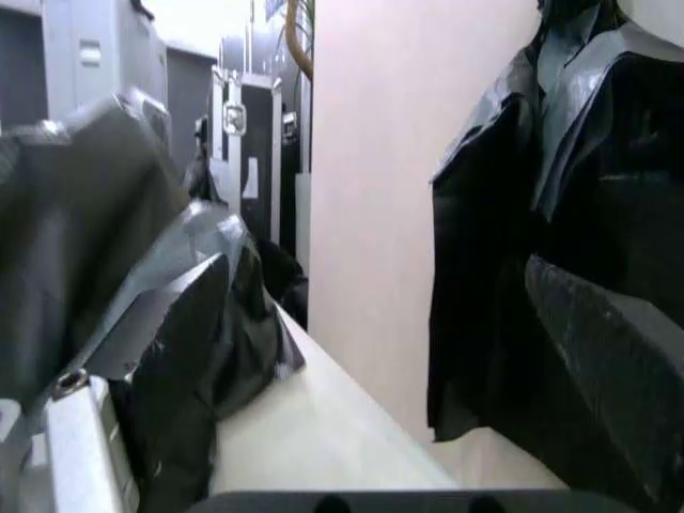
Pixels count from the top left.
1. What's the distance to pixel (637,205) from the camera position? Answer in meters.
About 0.27 meters from the camera.
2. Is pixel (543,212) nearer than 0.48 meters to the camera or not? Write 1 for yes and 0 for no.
1
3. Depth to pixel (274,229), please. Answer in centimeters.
About 136 centimeters from the camera.
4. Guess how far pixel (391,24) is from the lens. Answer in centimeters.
60 centimeters, roughly.
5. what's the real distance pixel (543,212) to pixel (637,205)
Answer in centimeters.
That's roughly 7 centimeters.
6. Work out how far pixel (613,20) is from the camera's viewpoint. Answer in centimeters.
I'd estimate 30 centimeters.
